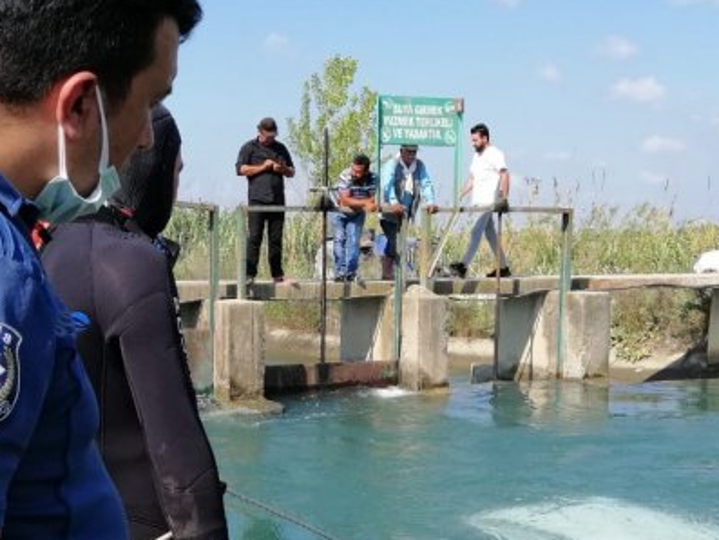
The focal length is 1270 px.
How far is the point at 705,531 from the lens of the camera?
27.0ft

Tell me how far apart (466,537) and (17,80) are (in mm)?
6879

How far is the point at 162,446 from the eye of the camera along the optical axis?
245cm

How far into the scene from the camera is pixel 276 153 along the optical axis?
46.2ft

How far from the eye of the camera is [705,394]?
51.1 ft

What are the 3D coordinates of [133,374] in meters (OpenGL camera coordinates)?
(-0.44, -0.20, -2.42)

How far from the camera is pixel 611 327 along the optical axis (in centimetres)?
1838

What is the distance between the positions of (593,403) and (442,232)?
122 inches

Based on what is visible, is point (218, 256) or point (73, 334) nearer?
point (73, 334)

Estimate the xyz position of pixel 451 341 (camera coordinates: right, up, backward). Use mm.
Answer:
(1526, -1194, -21138)

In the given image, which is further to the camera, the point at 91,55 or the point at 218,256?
the point at 218,256

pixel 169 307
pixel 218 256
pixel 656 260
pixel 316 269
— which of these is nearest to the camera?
pixel 169 307

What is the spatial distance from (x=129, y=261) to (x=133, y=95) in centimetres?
94

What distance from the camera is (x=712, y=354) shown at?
18436 millimetres

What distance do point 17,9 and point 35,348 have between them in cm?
41

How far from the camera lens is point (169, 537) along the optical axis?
2515 mm

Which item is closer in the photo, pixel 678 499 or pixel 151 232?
pixel 151 232

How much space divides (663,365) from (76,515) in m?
18.4

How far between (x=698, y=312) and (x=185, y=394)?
59.4 feet

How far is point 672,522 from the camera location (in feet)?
27.9

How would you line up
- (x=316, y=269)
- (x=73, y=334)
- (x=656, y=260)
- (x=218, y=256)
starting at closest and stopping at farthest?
1. (x=73, y=334)
2. (x=218, y=256)
3. (x=316, y=269)
4. (x=656, y=260)

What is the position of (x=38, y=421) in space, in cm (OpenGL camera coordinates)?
(-34, -16, -131)

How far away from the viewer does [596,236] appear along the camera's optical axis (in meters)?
24.6
